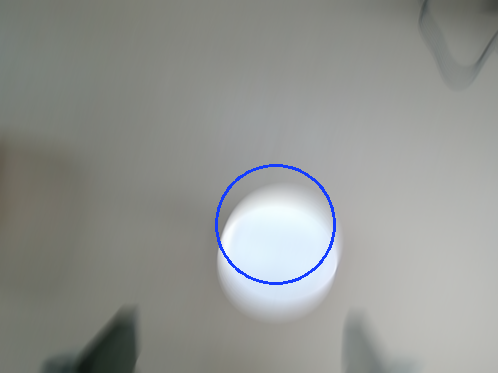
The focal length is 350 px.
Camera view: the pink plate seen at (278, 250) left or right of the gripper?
Right.
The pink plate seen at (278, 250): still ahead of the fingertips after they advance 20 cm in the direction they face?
Yes.
